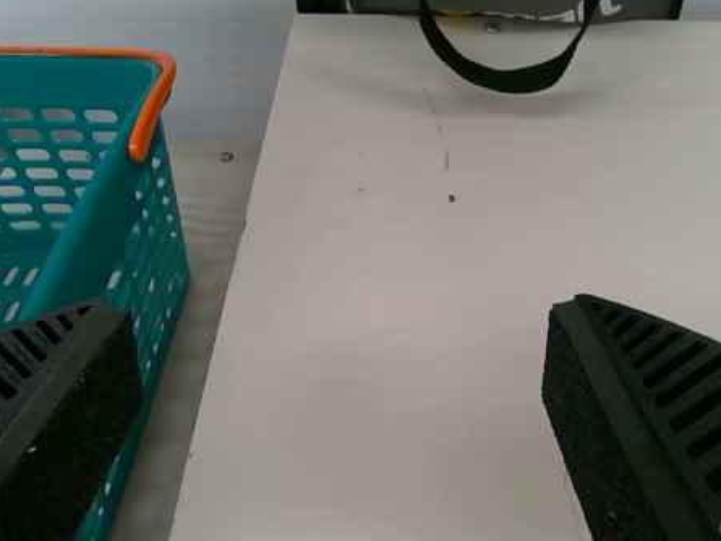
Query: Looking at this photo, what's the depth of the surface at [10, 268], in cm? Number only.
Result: 56.7
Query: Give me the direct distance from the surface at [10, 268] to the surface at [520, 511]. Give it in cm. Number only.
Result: 49.0
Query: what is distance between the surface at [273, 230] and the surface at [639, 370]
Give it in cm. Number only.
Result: 31.2
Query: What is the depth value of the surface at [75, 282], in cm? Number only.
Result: 31.0
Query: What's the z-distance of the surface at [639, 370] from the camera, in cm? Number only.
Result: 9.5
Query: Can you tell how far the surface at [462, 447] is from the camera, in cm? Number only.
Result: 29.7
